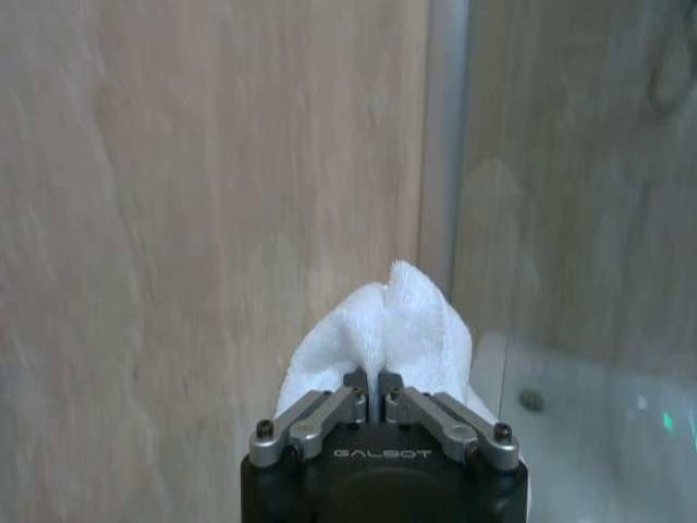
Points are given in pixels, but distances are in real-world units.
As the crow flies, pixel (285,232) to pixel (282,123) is 2 inches.
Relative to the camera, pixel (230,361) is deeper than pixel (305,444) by 3 inches.
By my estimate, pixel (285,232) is 8 inches from the camera.
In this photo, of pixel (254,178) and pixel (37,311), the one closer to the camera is pixel (37,311).
